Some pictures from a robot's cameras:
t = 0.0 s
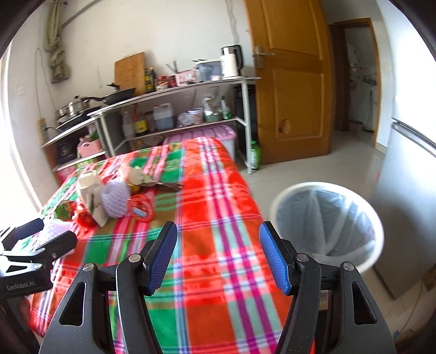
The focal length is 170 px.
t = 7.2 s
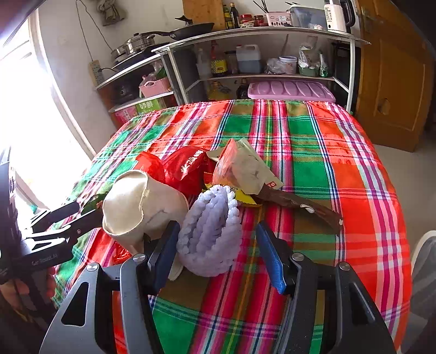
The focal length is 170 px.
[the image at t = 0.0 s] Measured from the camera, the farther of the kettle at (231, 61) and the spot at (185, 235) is the kettle at (231, 61).
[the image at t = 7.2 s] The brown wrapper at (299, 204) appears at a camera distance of 0.138 m.
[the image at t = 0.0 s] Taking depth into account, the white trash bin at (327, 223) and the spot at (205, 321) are 0.382 m apart.
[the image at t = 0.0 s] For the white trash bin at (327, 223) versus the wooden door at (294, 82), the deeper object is the wooden door.
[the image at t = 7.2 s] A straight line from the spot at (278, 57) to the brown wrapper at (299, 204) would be 1.163 m long.
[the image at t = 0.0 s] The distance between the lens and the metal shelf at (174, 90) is 0.926 m.
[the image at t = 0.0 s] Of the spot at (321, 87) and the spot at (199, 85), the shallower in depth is the spot at (199, 85).
